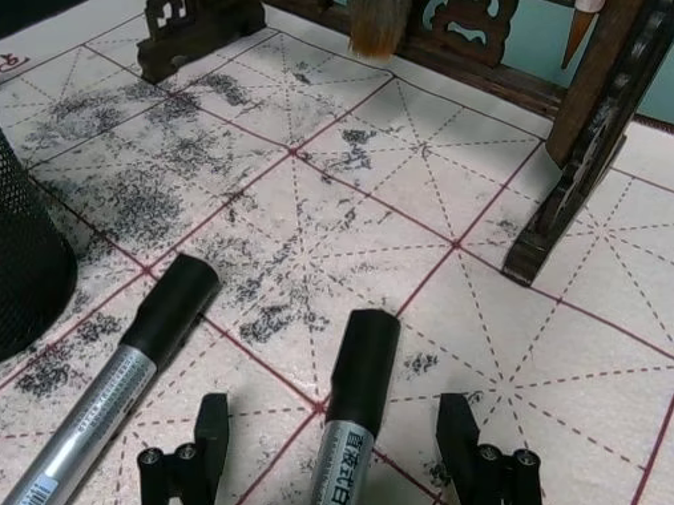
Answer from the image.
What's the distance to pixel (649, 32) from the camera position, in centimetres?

17 cm

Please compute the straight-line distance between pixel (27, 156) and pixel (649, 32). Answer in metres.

0.29 m

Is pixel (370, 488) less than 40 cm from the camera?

yes

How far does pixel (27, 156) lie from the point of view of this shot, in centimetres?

27 cm

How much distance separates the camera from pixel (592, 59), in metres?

0.19 m

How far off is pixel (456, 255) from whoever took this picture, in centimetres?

24 cm

